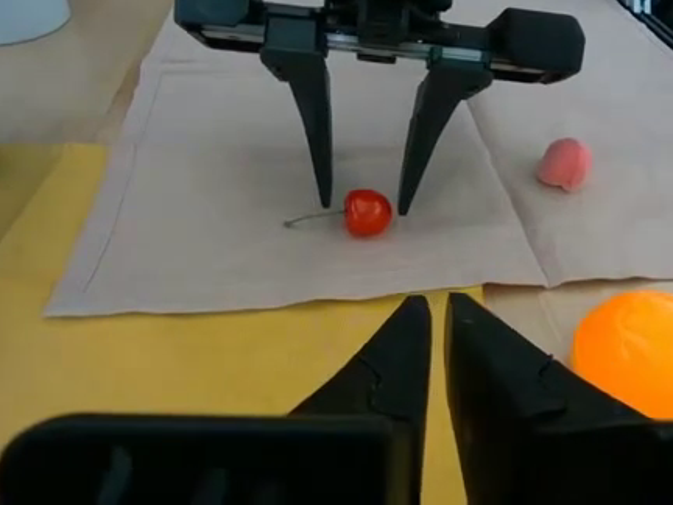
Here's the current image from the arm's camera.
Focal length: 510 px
Which vertical line of a 3x3 composition grid lies closer to the orange ball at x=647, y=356: left or right?
Right

Suppose the orange ball stays put and the gripper edges right from the camera's view. Does the gap between them shrink?
Yes

